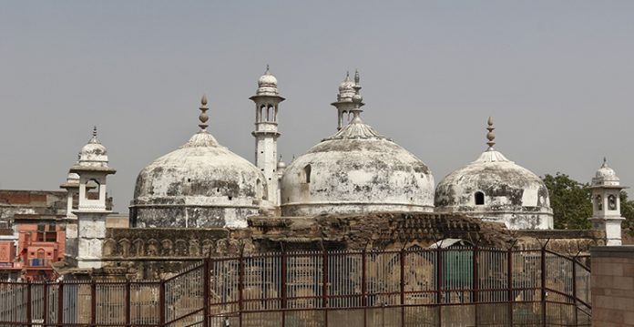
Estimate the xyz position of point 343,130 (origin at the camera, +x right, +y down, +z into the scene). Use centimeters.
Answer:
(79, -96, 2686)

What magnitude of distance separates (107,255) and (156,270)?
4.18ft

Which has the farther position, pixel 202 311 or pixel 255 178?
pixel 255 178

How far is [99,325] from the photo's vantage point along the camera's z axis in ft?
44.3

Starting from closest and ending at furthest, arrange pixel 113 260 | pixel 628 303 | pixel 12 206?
pixel 628 303 → pixel 113 260 → pixel 12 206

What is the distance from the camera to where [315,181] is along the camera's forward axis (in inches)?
998

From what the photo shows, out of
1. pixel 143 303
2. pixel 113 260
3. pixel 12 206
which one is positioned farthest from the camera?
pixel 12 206

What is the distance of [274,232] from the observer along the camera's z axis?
23516mm

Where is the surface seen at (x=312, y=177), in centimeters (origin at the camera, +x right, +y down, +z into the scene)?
(-11, 38, 2544)

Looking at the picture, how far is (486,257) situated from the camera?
1565cm

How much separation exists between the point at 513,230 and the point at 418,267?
1123cm

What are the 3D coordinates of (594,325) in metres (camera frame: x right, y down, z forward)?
(3.89, 2.27, 12.82)

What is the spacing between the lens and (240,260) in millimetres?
13961

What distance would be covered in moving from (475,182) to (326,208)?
21.7 ft

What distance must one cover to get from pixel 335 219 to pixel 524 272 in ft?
23.7

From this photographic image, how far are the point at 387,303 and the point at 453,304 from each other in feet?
4.08

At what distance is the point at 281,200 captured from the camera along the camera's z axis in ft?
87.8

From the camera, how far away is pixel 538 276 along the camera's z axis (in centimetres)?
1577

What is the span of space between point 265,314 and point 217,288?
77.2 inches

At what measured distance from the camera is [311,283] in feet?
51.1

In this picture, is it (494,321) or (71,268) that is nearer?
(494,321)

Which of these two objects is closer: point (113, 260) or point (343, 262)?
point (343, 262)

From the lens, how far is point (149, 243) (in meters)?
23.6
